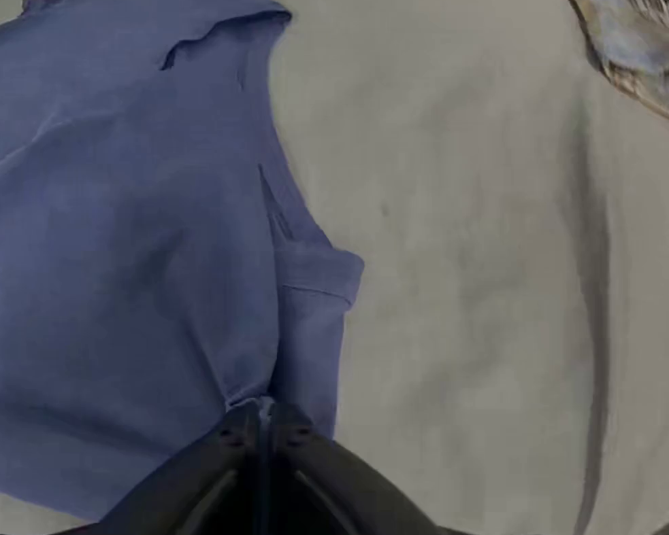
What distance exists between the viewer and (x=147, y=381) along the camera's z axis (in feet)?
0.462

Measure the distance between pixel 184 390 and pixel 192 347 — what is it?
0.018m

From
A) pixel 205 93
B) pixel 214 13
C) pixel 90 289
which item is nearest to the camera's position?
pixel 90 289

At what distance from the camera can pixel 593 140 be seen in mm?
187

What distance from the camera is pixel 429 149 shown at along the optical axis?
18.0cm

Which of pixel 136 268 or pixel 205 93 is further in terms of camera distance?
pixel 205 93

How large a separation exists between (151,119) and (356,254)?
139 mm

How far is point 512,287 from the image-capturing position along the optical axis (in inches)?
6.00

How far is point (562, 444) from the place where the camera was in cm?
12.7

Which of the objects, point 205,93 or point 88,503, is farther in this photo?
point 205,93

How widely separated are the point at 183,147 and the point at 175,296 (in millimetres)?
79

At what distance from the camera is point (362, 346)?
5.60 inches

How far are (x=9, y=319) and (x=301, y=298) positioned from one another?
0.147m

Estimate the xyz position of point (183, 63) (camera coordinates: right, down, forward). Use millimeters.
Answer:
(-92, -130, 209)

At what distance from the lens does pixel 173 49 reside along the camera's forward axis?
214 millimetres

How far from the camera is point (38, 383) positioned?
0.135m

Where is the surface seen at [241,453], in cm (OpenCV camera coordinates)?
(-2.0, 4.3, 8.1)

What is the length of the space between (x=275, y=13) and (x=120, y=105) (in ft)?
0.412

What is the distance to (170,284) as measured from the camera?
6.08 inches

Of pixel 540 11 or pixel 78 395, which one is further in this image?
pixel 540 11

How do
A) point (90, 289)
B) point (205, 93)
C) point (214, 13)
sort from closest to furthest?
1. point (90, 289)
2. point (205, 93)
3. point (214, 13)

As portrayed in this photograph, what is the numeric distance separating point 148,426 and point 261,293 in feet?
0.237

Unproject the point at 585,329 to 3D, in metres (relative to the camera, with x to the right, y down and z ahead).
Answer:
(0.109, 0.027, 0.145)
